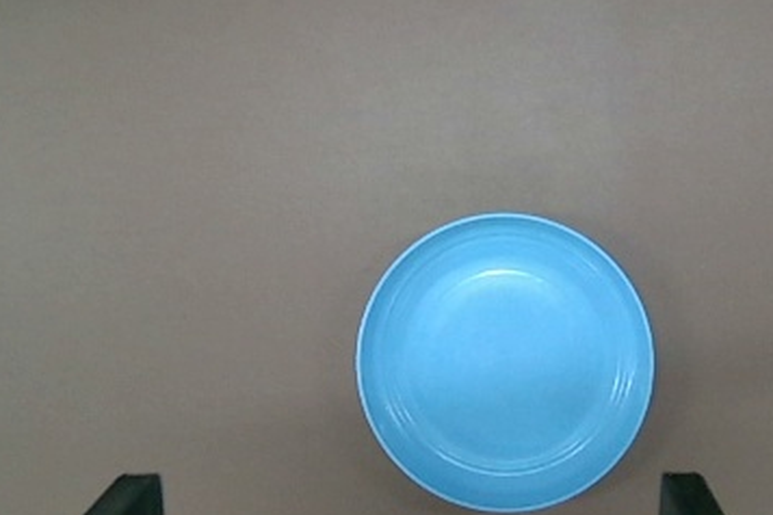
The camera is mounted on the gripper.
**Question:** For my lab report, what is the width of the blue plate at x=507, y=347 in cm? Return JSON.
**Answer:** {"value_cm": 19.7}

